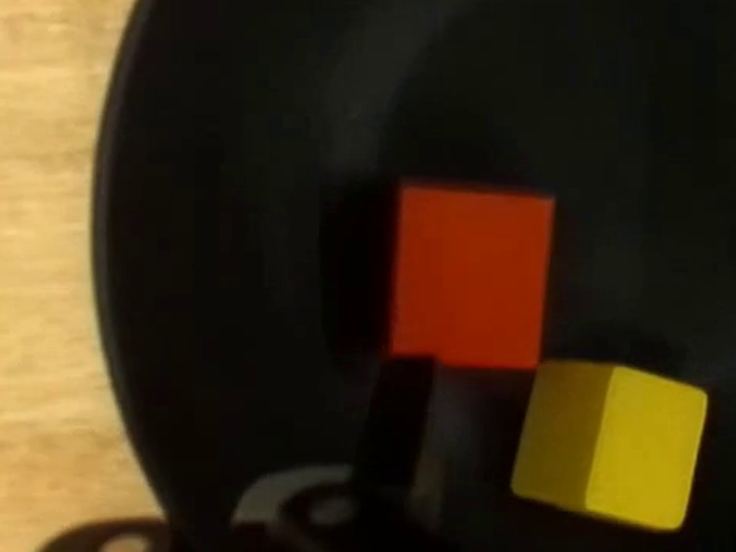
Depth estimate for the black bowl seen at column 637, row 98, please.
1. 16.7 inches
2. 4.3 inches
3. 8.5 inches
3
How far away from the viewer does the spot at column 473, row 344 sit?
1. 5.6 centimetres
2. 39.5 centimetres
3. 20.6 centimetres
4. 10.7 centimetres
3
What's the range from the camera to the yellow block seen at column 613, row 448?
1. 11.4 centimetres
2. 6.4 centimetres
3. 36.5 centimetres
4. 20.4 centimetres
4
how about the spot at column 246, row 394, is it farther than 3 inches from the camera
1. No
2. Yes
2
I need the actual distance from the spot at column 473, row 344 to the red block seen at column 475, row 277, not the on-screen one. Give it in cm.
1.2 centimetres
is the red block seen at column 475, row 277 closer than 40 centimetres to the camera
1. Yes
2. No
1
